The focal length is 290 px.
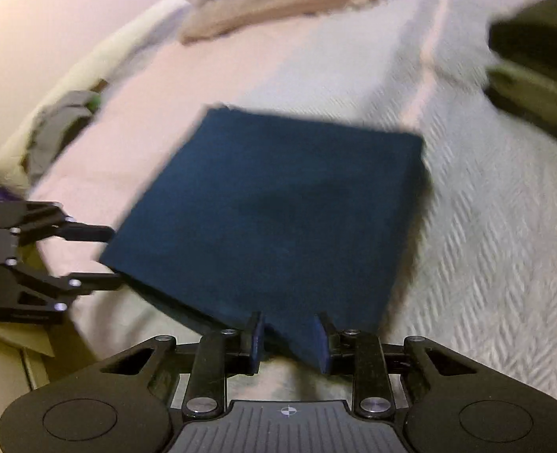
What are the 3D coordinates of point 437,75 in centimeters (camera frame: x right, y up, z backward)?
(18.9, 18.5, -28.1)

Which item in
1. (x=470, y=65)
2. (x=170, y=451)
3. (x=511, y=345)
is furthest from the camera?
(x=470, y=65)

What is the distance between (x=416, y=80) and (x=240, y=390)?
36.5 cm

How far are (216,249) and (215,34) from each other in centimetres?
79.3

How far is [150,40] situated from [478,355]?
1.66m

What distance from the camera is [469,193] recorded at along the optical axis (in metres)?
0.20

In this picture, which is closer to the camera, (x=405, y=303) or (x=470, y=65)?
(x=405, y=303)

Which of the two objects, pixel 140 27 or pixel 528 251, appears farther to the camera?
pixel 140 27

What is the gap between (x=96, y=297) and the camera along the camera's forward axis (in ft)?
1.05

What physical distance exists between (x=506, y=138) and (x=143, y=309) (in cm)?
39.6

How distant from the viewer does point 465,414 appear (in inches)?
1.67

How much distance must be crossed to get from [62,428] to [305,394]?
0.17 metres

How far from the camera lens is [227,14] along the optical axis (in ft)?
2.24

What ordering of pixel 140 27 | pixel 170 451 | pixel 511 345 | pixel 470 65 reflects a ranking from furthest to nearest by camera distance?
pixel 140 27
pixel 470 65
pixel 511 345
pixel 170 451

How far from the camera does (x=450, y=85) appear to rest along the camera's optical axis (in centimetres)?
26.4

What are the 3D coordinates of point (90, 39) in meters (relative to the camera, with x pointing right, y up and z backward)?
(-1.009, 1.036, -1.097)

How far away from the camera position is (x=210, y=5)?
696 millimetres

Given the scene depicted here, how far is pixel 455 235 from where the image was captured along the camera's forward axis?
0.19m

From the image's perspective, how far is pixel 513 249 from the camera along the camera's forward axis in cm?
16.1

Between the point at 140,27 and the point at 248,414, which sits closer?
the point at 248,414

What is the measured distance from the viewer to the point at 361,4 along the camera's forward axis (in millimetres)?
490

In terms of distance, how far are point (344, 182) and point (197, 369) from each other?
170mm

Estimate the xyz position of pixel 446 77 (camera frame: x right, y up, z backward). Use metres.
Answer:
(0.197, 0.180, -0.273)
